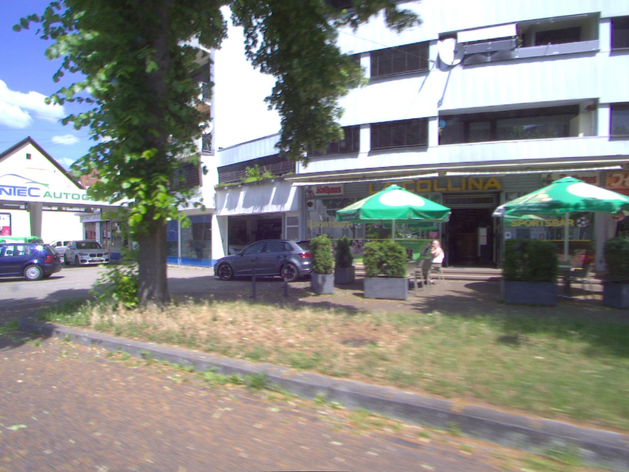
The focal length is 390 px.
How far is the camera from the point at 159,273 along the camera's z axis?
20.5 ft

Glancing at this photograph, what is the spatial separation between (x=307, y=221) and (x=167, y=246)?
9738 millimetres

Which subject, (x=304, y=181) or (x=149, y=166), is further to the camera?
(x=304, y=181)

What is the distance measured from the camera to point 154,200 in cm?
535

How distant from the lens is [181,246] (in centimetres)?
2263

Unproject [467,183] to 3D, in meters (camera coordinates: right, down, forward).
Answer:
(5.35, -1.75, 13.65)

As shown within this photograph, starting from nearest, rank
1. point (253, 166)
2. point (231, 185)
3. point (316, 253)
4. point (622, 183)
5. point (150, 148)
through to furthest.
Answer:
point (150, 148) < point (316, 253) < point (622, 183) < point (231, 185) < point (253, 166)

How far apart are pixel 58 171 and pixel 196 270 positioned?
37768 millimetres

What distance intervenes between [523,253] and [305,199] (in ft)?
30.2

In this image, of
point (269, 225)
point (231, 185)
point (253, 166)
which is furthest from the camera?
point (269, 225)

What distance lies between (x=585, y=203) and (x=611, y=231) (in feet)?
19.3

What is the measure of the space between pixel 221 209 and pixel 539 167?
46.3 feet

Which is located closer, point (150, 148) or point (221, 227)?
point (150, 148)

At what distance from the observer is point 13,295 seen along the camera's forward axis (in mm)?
10569

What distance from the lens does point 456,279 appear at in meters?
12.8

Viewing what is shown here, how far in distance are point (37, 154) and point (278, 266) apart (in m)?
45.5

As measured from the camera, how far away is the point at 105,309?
6.33 m

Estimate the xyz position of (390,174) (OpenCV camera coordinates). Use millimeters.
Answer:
(2682, -2084, 13649)

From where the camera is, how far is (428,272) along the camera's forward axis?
36.5 feet

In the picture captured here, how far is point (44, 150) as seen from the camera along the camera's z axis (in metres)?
45.1

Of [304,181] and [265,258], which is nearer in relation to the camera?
[265,258]

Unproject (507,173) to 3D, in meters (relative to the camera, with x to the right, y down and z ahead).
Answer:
(6.09, -1.88, 12.35)

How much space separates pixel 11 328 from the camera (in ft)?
20.6
